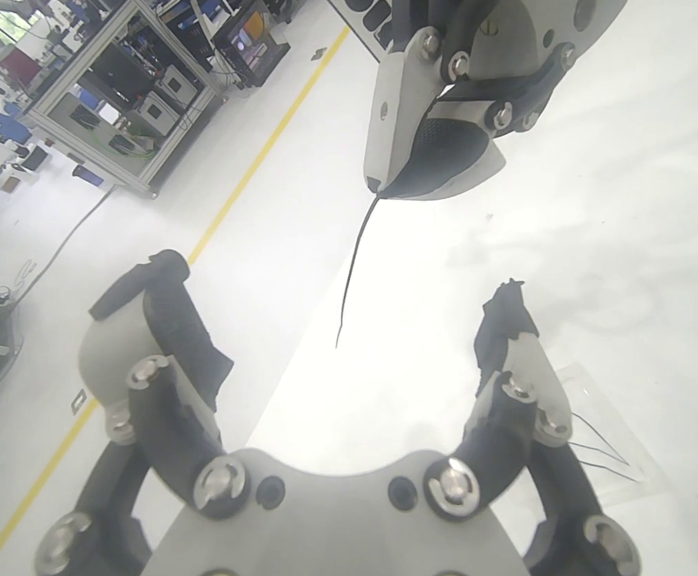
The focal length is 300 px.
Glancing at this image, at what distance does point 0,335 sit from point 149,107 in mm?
2551

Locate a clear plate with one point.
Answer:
[597,424]

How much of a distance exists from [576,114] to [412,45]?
44.5 cm

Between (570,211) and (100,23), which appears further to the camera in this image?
(100,23)

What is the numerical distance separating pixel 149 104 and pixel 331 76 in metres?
1.58

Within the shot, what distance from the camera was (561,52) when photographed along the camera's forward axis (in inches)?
4.36

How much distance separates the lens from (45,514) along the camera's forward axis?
63.60 inches

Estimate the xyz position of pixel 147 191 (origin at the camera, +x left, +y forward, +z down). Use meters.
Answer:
(1.783, 2.629, -0.855)

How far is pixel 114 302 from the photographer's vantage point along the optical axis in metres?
0.09

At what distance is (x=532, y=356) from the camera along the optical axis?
9.4cm

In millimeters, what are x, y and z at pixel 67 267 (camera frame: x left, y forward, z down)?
(2794, 2963, -209)

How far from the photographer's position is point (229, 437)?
50.94 inches

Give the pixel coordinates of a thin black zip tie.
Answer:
[352, 264]

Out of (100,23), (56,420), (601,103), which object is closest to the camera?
(601,103)

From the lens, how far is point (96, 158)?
2.32 metres

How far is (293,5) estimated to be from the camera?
9.831 ft

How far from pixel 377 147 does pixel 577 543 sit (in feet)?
0.41

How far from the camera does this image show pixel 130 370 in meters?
0.08

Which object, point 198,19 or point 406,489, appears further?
point 198,19
